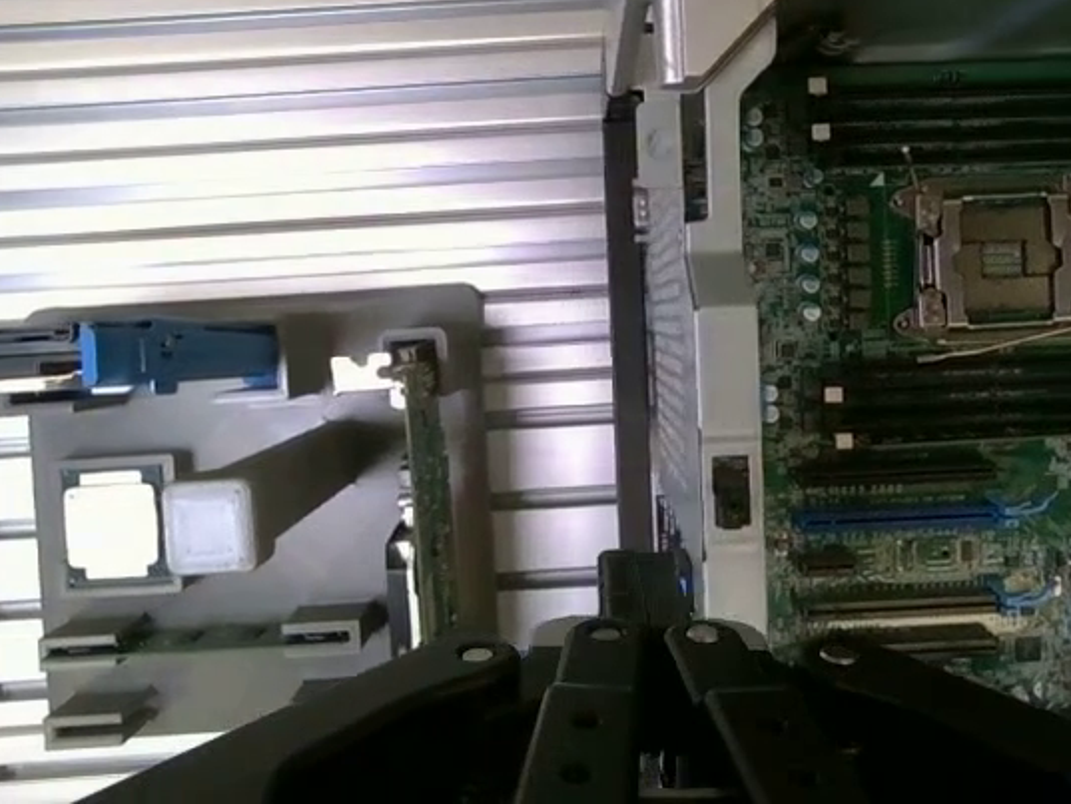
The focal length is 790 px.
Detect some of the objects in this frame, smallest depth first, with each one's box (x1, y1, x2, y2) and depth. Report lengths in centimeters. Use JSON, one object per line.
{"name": "white plastic cap", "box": [162, 479, 259, 577], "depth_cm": 23.5}
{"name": "green expansion card", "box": [391, 343, 459, 640], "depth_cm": 31.3}

